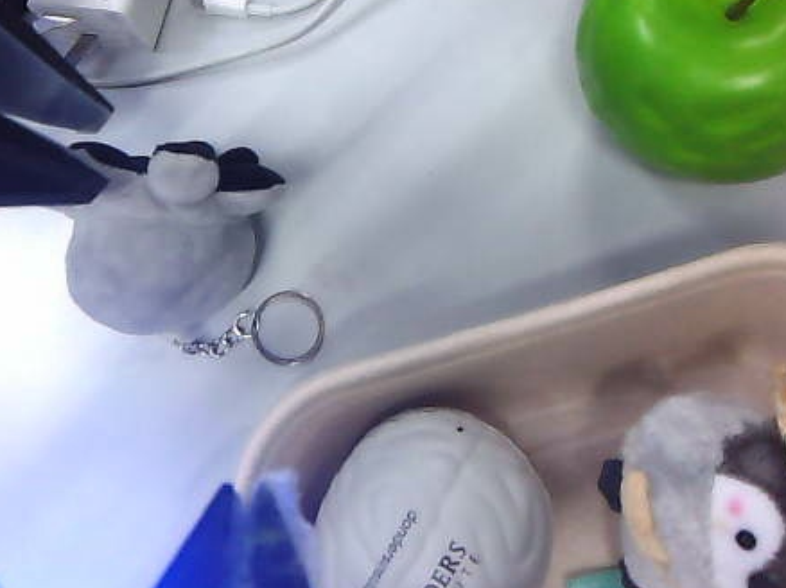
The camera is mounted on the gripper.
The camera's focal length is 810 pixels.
In image terms, is the needed movement of the green apple to the left or to the right to align it with the gripper?
left
If someone slid the green apple over to the light grey plush octopus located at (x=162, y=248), would it travel up or down in the frame?
down
Across the image, toward the light grey plush octopus, which way does the green apple need to go? Left or right?
left
